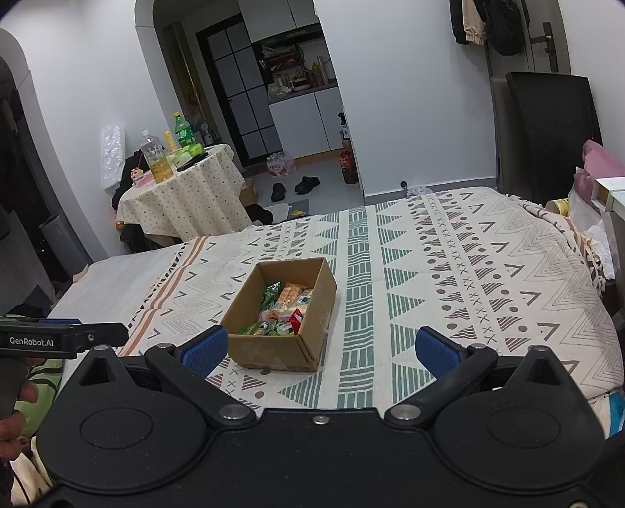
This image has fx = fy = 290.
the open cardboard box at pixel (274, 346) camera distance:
419 mm
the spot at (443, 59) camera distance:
1259 mm
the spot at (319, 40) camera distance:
2530 mm
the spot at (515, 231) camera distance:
563 mm
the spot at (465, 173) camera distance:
1658 mm
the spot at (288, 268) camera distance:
587 mm
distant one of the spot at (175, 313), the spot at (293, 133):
The spot at (293, 133)
